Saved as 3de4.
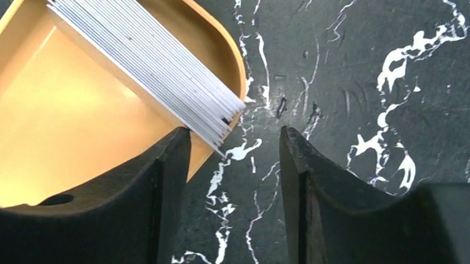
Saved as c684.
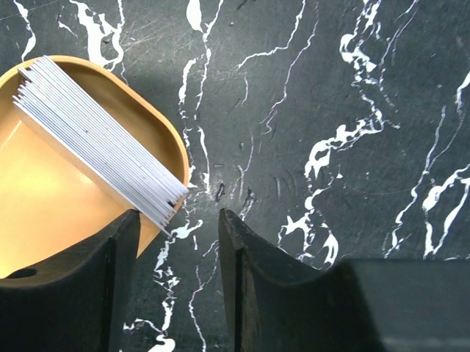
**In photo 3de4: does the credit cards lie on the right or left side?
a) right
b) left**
b

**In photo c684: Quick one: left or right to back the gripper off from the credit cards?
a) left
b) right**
b

